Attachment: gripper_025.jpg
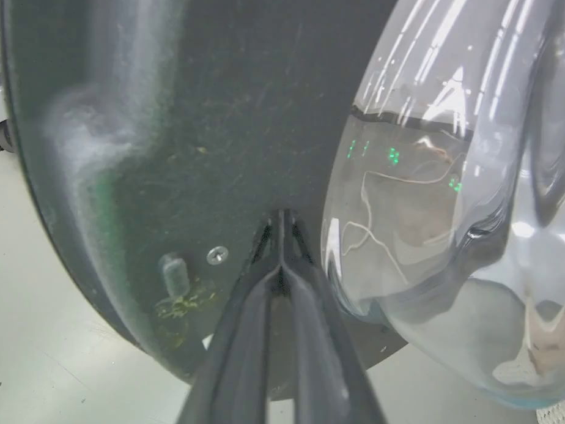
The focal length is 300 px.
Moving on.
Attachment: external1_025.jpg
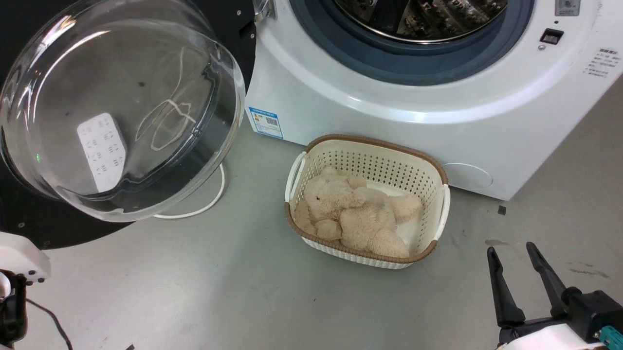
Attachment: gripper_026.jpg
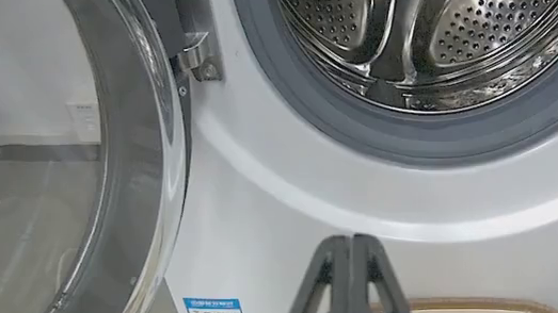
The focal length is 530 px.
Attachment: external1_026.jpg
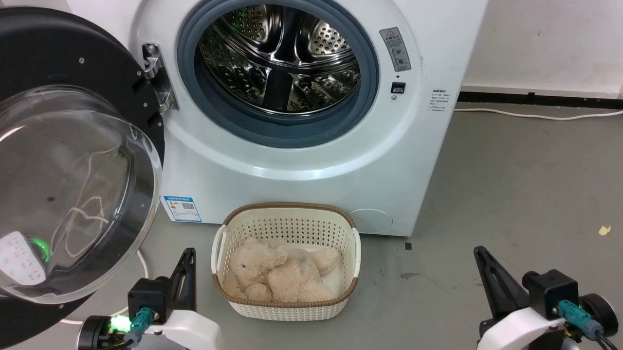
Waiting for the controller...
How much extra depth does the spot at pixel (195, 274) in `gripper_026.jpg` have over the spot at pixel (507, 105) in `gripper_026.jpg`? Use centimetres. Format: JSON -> {"estimate_cm": 14.1}
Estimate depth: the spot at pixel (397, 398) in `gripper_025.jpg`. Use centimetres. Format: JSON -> {"estimate_cm": 51.2}
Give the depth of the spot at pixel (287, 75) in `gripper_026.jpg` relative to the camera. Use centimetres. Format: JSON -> {"estimate_cm": 47.0}
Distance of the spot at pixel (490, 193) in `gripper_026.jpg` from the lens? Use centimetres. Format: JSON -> {"estimate_cm": 48.6}
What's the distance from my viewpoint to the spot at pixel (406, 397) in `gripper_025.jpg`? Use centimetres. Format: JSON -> {"estimate_cm": 51.0}
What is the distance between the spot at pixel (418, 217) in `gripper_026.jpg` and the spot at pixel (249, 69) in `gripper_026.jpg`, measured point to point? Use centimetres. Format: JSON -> {"estimate_cm": 21.8}
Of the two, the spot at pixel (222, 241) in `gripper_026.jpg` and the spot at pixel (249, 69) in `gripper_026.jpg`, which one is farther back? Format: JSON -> {"estimate": "spot at pixel (222, 241) in `gripper_026.jpg`"}
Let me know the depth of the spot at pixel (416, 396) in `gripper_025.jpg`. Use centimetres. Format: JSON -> {"estimate_cm": 50.7}
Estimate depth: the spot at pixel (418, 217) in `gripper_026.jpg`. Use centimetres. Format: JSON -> {"estimate_cm": 51.6}
